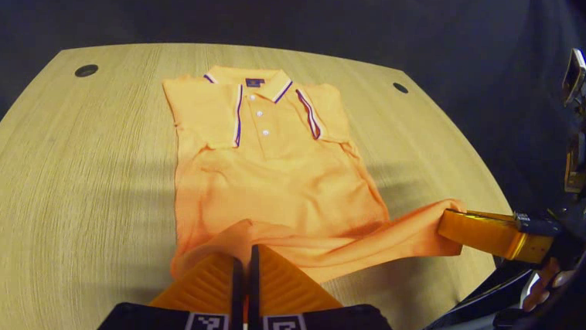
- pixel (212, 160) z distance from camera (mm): 301
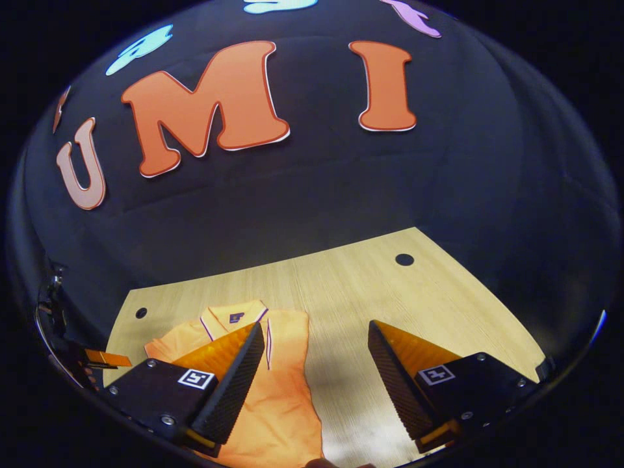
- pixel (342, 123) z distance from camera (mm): 388
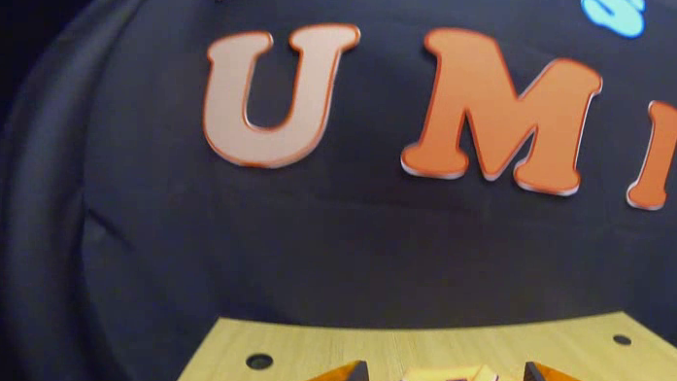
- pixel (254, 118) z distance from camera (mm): 572
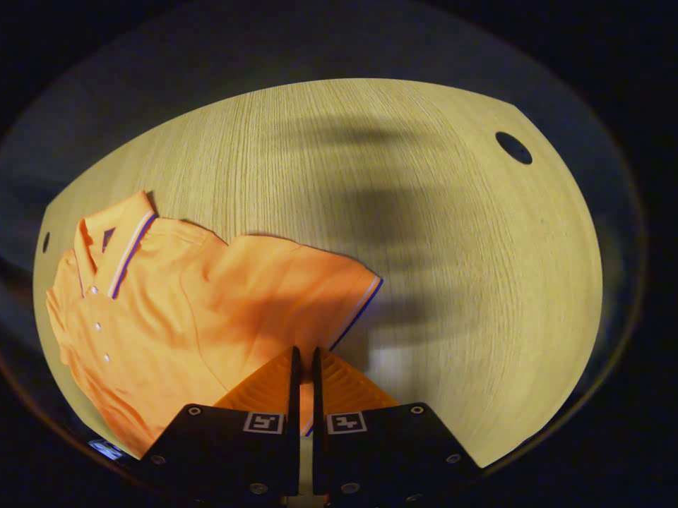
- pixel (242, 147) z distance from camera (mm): 174
